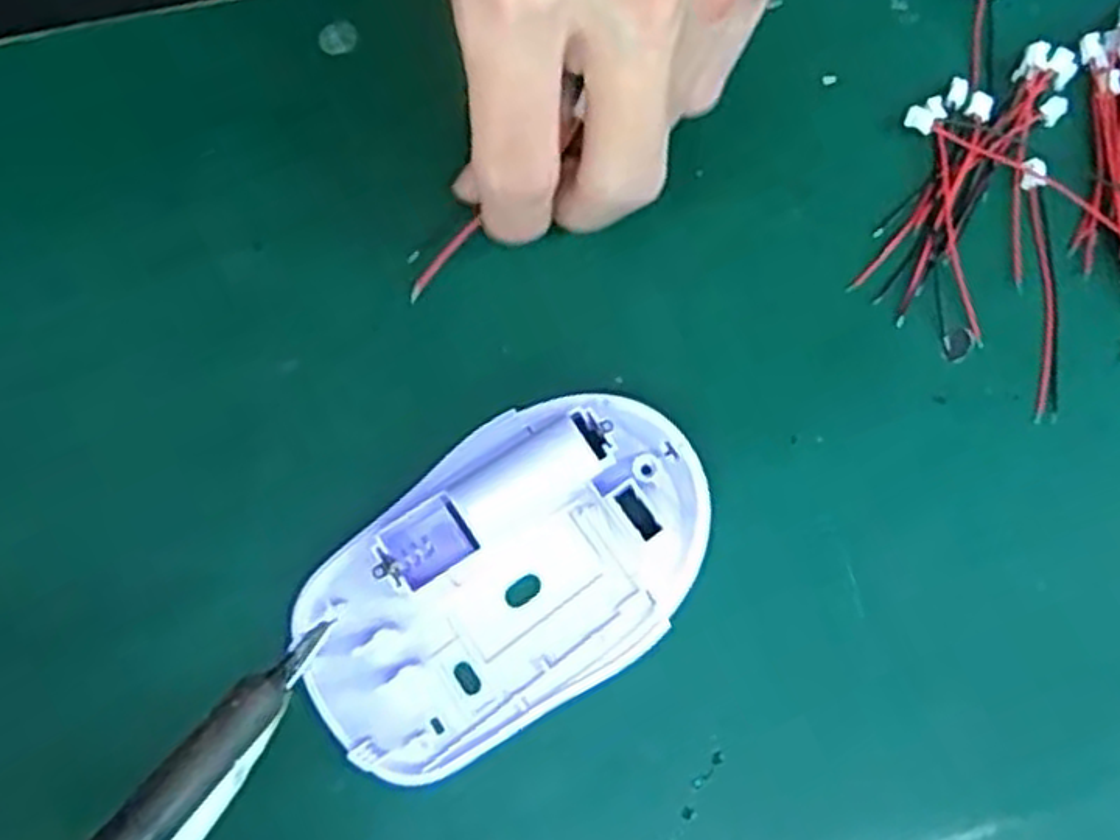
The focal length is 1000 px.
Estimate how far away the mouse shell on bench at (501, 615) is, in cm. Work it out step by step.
Endpoints: (310, 698), (698, 458)
Physical size ≈ 10.3 cm
Size in the image = √((698 − 310)² + (698 − 458)²) = 456 px
Distance = focal length × physical size ÷ size in the image = 1000 × 10.3 ÷ 456 = 22.6 cm
